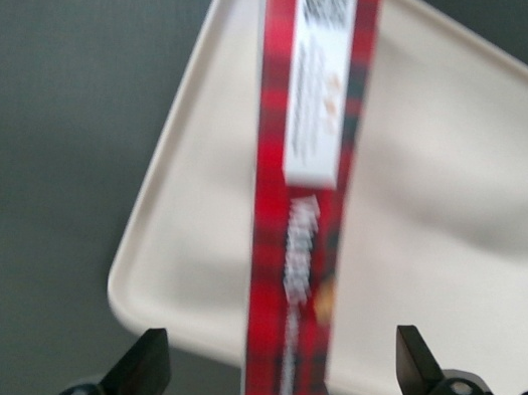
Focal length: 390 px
Where do I need to move, side to side and up and down, to be pointing at the white label located at [320, 78], in m? Roughly is fine. Answer in a sentence.
Answer: Move 0.02 meters to the right and 0.10 meters up to align with the white label located at [320, 78].
Estimate the camera's range to the white label located at [320, 78]. In m, please. Roughly is fine. Tell me briefly.
Answer: Its depth is about 0.14 meters.
